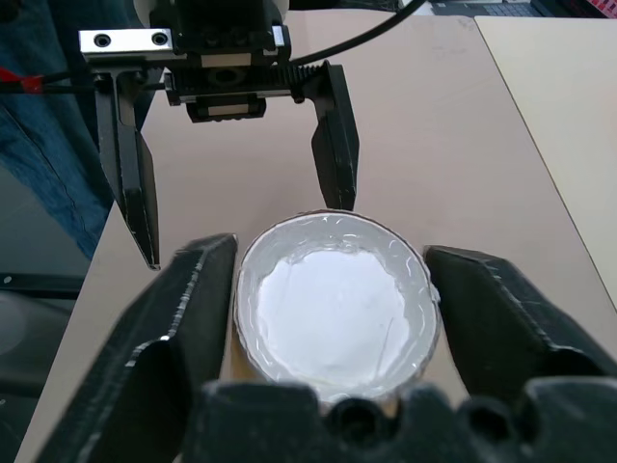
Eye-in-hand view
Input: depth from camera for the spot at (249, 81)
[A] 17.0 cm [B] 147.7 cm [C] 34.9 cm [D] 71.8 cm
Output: A
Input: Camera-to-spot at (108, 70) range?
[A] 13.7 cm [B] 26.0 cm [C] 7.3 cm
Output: A
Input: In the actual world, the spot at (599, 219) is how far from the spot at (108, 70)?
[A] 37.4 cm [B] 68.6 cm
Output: A
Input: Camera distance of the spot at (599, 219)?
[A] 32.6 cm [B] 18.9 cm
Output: A
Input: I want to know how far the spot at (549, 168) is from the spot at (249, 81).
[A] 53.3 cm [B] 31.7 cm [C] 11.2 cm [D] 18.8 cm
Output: B
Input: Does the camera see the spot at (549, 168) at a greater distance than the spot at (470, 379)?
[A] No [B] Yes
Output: B
